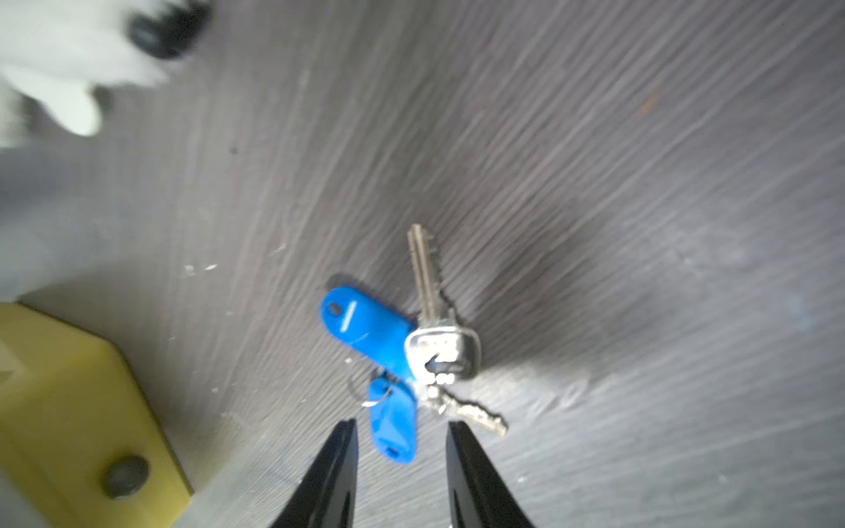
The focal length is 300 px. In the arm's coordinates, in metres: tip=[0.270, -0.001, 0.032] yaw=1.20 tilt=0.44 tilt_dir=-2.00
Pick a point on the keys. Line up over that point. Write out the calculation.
Keys: at (412, 357)
Where the gripper would land: (432, 387)
Gap right in the image ≈ -0.008 m
Gap up in the image ≈ 0.012 m
Image right, in the arm's axes = (cos(yaw), sin(yaw)) = (cos(1.20), sin(1.20)) = (0.362, 0.932)
Image up, in the arm's axes = (-sin(yaw), cos(yaw)) = (-0.932, 0.362)
Move = gap right · image right + gap up · image up = -0.008 · (0.362, 0.932) + 0.012 · (-0.932, 0.362) = (-0.014, -0.003) m
Goal = tip + move = (0.270, -0.001) + (-0.014, -0.003) = (0.256, -0.004) m
Length of the move = √((-0.014)² + (-0.003)²) = 0.014 m
Lined up before moving (within 0.02 m)? 0.014 < 0.02, so yes
